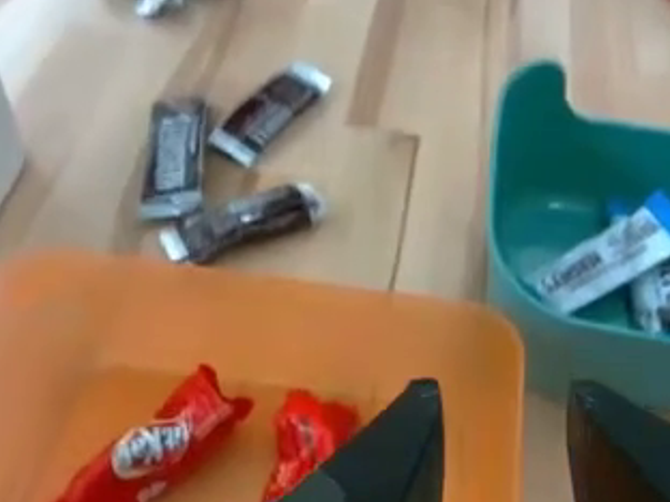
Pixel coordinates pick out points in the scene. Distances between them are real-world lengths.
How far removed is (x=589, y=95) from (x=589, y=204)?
0.10 m

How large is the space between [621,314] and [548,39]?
0.22 metres

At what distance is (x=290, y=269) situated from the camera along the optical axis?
13.17 inches

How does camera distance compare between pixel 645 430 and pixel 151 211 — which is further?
pixel 151 211

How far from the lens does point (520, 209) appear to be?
0.35 meters

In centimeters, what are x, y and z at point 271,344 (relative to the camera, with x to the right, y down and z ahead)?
(-2.3, 3.6, 27.3)

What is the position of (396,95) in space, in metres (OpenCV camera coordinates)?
(0.037, -0.091, 0.412)

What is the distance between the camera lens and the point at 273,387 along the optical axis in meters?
0.29

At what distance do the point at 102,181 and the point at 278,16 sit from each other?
16.6 centimetres

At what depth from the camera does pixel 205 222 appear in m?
0.34

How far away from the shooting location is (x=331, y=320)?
0.26 m

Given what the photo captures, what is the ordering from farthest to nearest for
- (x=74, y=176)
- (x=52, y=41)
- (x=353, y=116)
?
(x=52, y=41) > (x=353, y=116) > (x=74, y=176)

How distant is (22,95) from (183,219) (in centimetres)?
13.3

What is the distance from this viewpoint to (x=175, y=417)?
26.3 centimetres

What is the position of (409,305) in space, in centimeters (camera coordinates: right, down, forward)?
(2.6, 1.9, 24.4)

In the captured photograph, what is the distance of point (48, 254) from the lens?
0.26 meters

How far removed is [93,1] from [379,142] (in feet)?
0.69

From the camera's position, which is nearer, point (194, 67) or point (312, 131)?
point (312, 131)

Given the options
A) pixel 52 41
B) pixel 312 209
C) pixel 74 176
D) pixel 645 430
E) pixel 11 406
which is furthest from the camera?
pixel 52 41

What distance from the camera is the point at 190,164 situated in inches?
14.14

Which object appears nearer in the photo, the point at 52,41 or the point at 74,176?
the point at 74,176

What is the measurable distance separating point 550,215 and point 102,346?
218mm

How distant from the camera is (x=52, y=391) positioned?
0.29m
